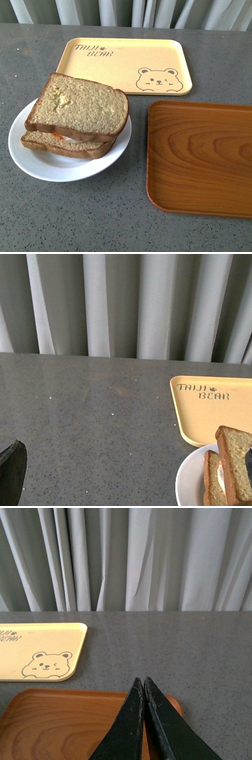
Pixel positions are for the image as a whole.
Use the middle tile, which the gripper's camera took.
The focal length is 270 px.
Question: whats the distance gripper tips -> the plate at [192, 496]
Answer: That's about 27.3 cm.

